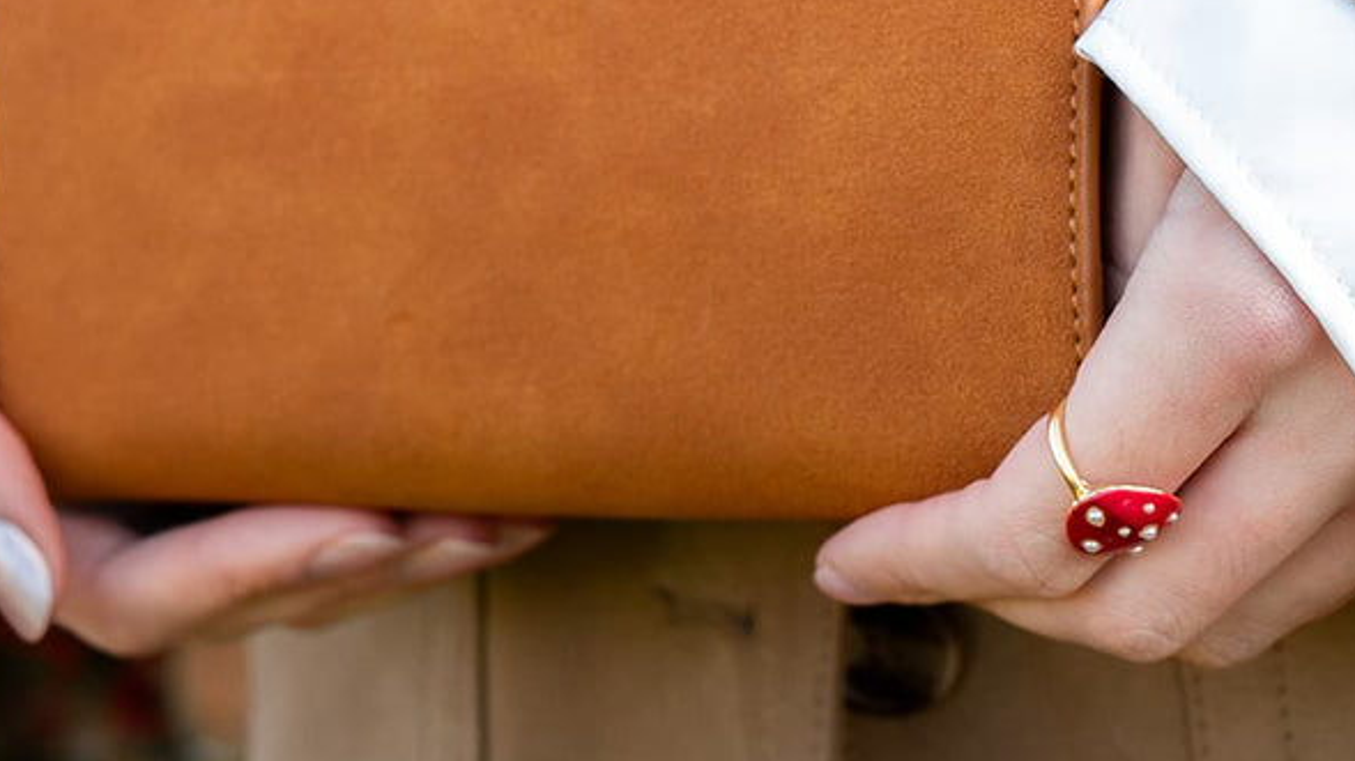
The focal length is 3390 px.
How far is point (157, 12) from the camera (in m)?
0.65
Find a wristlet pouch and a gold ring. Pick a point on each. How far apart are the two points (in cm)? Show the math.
Wristlet pouch: pixel (585, 37), depth ≈ 59.7 cm
Gold ring: pixel (1109, 504), depth ≈ 52.9 cm
Gap in the image plane ≈ 11.2 cm
Depth gap = 59.7 − 52.9 = 6.8 cm
Distance = √(gap in the image plane² + depth gap²) = √(11.2² + 6.8²) = 13.1 cm
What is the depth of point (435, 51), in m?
0.61
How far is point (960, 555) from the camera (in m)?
0.56
